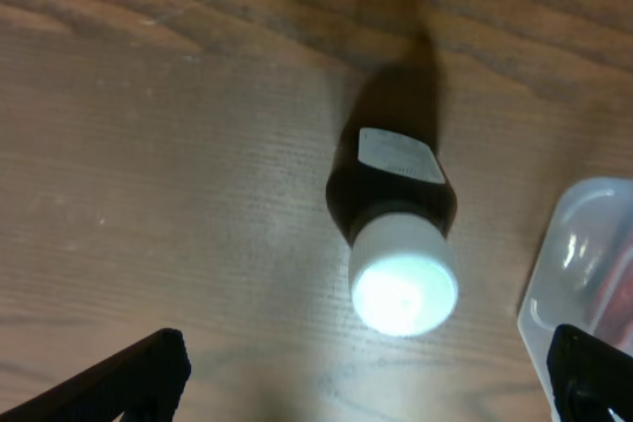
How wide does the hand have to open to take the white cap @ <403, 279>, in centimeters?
approximately 2.8 cm
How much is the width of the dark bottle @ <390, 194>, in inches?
approximately 1.8 in
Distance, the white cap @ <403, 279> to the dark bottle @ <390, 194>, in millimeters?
approximately 35 mm
